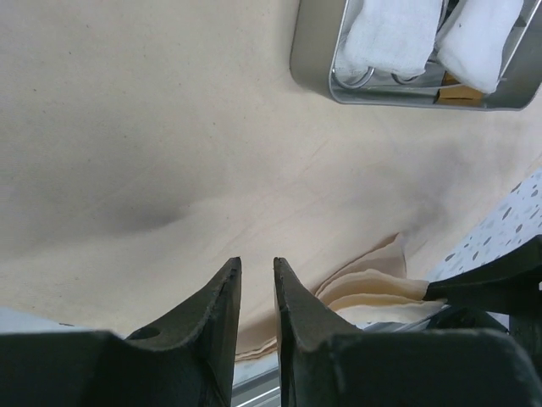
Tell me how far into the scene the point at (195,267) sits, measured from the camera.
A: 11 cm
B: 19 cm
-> B
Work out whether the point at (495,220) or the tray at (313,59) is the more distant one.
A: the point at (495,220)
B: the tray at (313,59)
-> A
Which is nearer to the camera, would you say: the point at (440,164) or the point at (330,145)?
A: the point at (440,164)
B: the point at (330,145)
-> B
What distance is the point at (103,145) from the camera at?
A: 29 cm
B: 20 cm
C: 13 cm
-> C
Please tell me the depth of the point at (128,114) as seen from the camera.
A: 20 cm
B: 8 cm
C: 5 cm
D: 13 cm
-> D
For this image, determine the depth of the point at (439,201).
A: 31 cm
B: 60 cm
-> A
